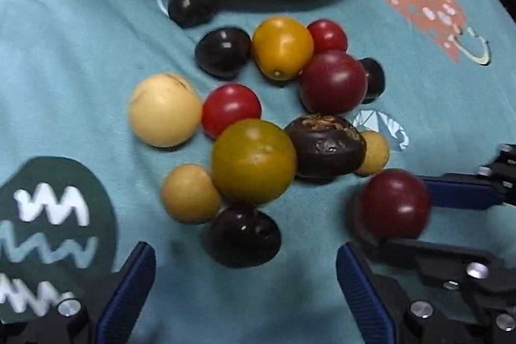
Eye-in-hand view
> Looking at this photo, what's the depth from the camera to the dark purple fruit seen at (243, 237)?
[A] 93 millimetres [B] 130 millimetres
[B] 130 millimetres
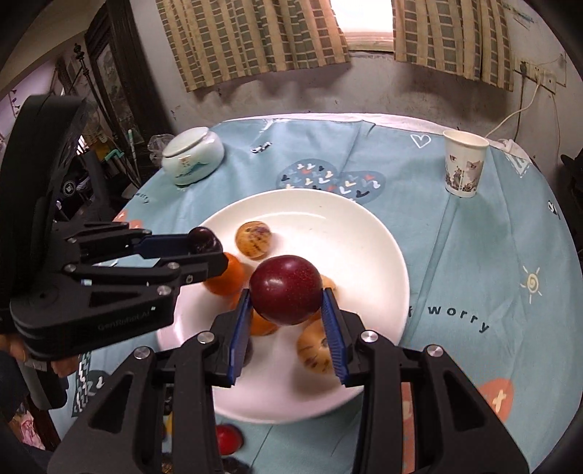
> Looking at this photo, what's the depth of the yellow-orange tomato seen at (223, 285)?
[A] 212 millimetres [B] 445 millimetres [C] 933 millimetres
[A] 212 millimetres
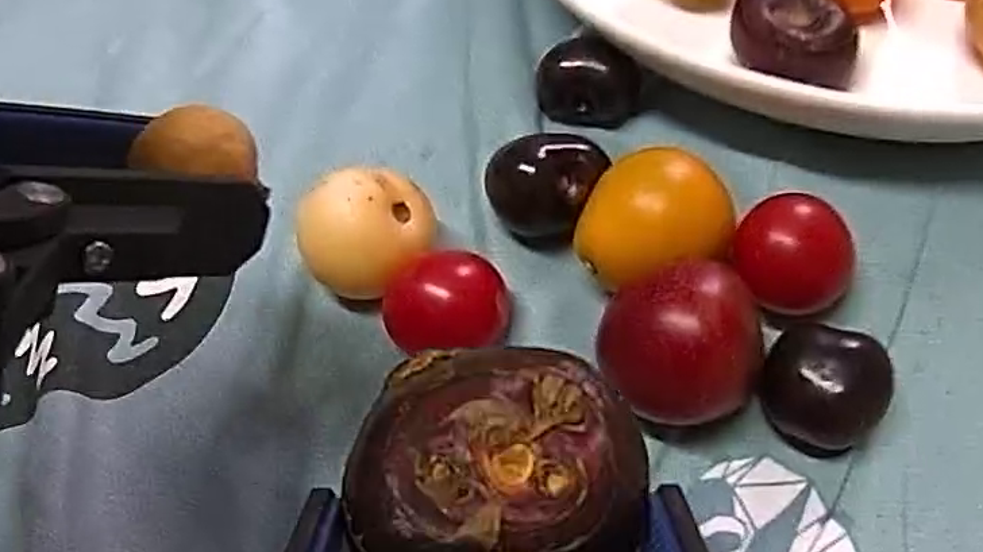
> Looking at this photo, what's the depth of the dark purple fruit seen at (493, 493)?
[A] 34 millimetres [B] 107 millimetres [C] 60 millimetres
[B] 107 millimetres
